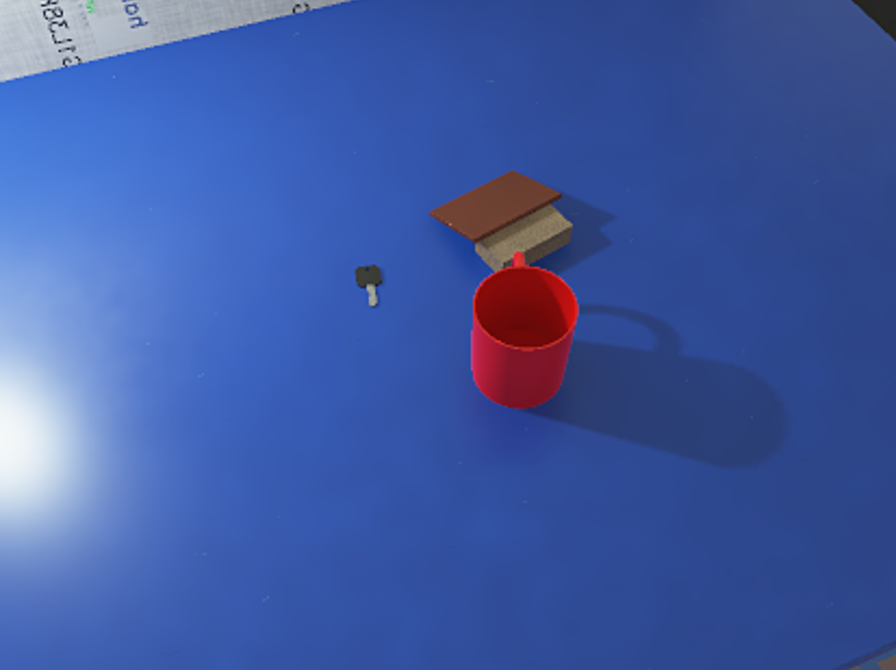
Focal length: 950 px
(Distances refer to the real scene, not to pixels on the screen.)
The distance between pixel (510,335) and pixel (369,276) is 6.0 in.
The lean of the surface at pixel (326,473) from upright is 90 deg.
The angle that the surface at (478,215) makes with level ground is 22 deg.
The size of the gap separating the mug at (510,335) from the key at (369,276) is 4.3 in.
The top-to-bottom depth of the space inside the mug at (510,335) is 3.5 in.
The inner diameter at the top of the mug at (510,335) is 3.3 in.
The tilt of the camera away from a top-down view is 35 deg.
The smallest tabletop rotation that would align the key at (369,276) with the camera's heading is 11 deg.
